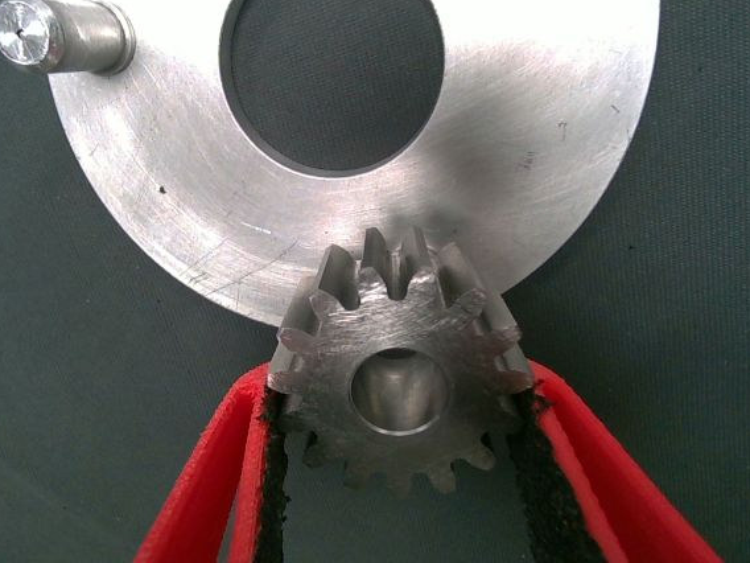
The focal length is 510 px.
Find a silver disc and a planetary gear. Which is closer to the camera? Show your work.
Silver disc: pixel (543, 180), depth ≈ 11.5 cm
Planetary gear: pixel (398, 372), depth ≈ 8.6 cm
Compare the depths: 8.6 < 11.5
Closer: planetary gear
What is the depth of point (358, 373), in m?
0.08
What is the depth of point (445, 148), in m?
0.12
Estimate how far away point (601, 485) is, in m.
0.07
